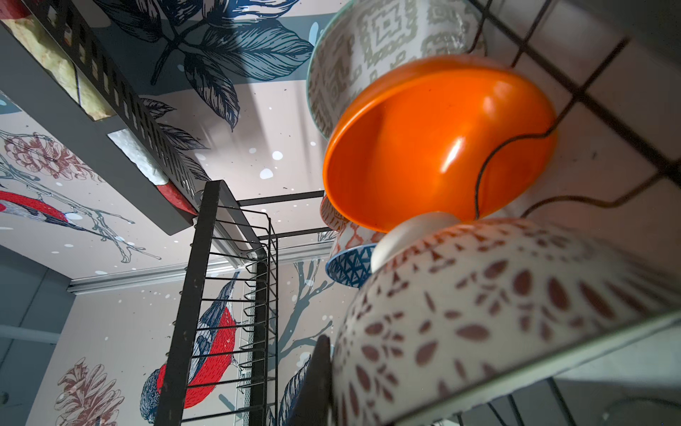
please estimate depth for the spot at (x=251, y=233)
A: 375 mm B: 717 mm
A
Estimate how far the spot at (x=309, y=145) lies from the orange bowl at (x=424, y=147) in the physical scene.
A: 575 mm B: 390 mm C: 847 mm
B
From the camera's point of view, which is nearer: the spot at (x=143, y=172) or the orange bowl at (x=424, y=147)?
A: the orange bowl at (x=424, y=147) B: the spot at (x=143, y=172)
A
